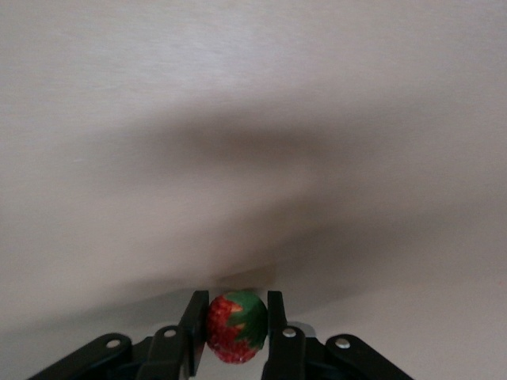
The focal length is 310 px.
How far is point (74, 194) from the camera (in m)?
0.140
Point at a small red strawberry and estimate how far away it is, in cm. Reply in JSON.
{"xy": [236, 322], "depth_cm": 13.4}
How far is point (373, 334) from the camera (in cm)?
17.1
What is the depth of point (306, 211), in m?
0.148
